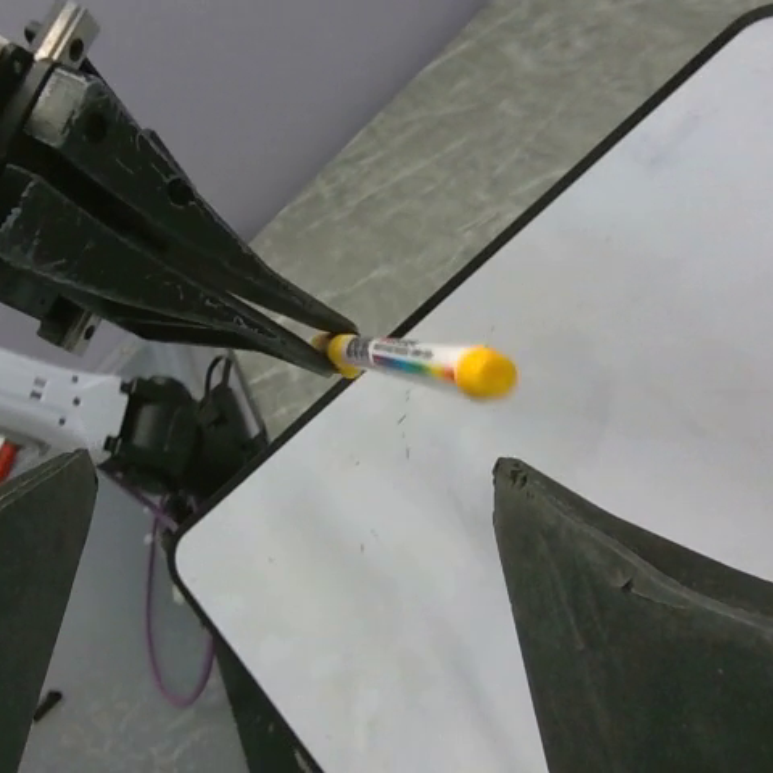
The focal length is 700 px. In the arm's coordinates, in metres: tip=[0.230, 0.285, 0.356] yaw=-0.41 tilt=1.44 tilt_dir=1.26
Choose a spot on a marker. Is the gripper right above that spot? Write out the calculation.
Marker: pixel (475, 369)
Where the gripper would land: (680, 673)
Offset right in the image ≈ 0.044 m, after correcting for the viewing angle (in raw pixels, the point is left of the landing spot)
Offset up in the image ≈ 0.011 m
Image right, in the arm's axes = (cos(yaw), sin(yaw)) = (cos(-0.41), sin(-0.41)) = (0.917, -0.399)
Image up, in the arm's axes = (-sin(yaw), cos(yaw)) = (0.399, 0.917)
Move = offset right * image right + offset up * image up = 0.044 * (0.917, -0.399) + 0.011 * (0.399, 0.917) = (0.045, -0.007) m
Goal = tip + move = (0.230, 0.285) + (0.045, -0.007) = (0.275, 0.278) m
Distance to move = sqrt(0.045^2 + (-0.007)^2) = 0.046 m
Lined up (within 0.02 m)? 0.046 >= 0.02, so no
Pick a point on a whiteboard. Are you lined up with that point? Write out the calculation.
Whiteboard: pixel (731, 298)
Where the gripper would land: (680, 673)
Offset right in the image ≈ 0.087 m
Offset up in the image ≈ 0.131 m
Image right, in the arm's axes = (cos(yaw), sin(yaw)) = (cos(-0.41), sin(-0.41)) = (0.917, -0.399)
Image up, in the arm's axes = (-sin(yaw), cos(yaw)) = (0.399, 0.917)
Move = offset right * image right + offset up * image up = 0.087 * (0.917, -0.399) + 0.131 * (0.399, 0.917) = (0.132, 0.085) m
Goal = tip + move = (0.230, 0.285) + (0.132, 0.085) = (0.362, 0.370) m
Distance to move = sqrt(0.132^2 + 0.085^2) = 0.157 m
Lined up (within 0.02 m)? 0.157 >= 0.02, so no
